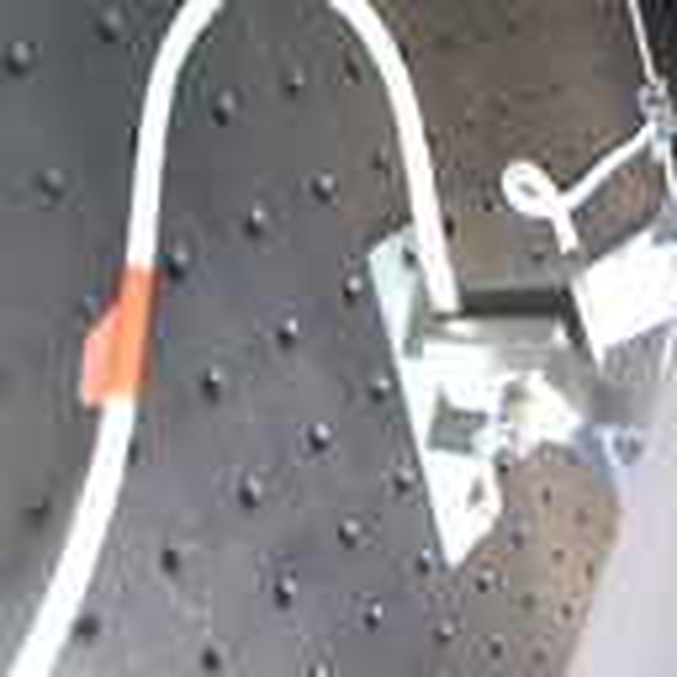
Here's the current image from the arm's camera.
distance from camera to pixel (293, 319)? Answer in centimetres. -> 15.5
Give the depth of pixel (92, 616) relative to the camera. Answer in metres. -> 0.120
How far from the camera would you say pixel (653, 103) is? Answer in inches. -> 12.3
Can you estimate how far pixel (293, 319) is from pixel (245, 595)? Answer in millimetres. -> 58
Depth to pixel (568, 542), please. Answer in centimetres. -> 23.8
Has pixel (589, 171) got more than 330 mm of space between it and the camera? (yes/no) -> No
